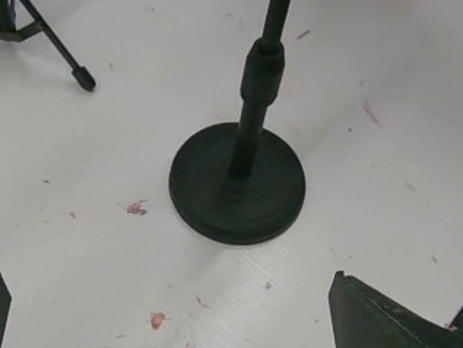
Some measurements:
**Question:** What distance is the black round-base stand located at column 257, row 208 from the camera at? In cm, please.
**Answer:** About 44.4 centimetres

